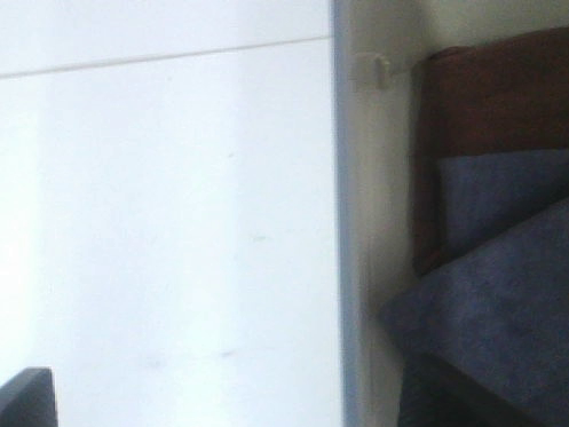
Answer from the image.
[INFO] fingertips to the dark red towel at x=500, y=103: 13 in
